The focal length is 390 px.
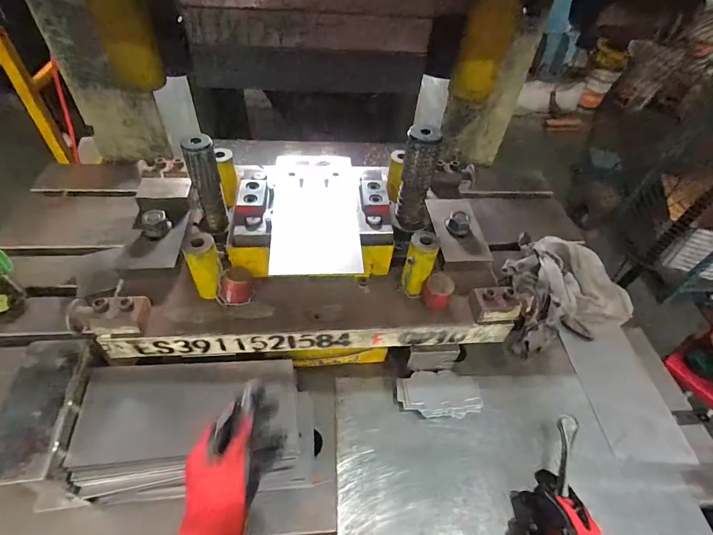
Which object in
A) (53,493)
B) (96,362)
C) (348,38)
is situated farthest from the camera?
(96,362)

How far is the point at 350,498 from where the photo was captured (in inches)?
20.63

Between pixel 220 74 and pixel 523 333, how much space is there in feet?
2.027

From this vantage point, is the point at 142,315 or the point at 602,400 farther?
the point at 602,400

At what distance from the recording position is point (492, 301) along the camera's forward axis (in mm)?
550

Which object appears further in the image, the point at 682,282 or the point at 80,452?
the point at 682,282

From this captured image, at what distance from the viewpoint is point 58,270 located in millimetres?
902

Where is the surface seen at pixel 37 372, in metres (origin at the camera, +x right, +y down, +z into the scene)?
(-0.404, 0.132, 0.494)

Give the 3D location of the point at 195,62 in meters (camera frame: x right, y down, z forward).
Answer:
(-0.150, -0.190, 0.363)

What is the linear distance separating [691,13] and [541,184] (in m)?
0.814

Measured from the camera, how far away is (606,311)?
731mm

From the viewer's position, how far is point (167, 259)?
607mm

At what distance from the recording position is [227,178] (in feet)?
2.137

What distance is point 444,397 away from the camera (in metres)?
0.602

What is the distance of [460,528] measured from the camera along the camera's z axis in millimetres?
510

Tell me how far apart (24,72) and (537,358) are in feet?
4.284

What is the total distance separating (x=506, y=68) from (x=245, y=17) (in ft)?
2.473

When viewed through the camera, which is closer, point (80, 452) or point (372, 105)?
point (80, 452)

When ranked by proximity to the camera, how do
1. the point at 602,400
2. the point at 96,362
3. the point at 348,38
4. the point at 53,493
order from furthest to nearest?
1. the point at 602,400
2. the point at 96,362
3. the point at 53,493
4. the point at 348,38

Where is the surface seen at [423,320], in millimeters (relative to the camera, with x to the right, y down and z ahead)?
(102, 80, 587)

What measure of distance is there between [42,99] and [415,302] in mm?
1103

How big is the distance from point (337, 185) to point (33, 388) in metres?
0.479

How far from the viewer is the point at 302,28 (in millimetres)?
347
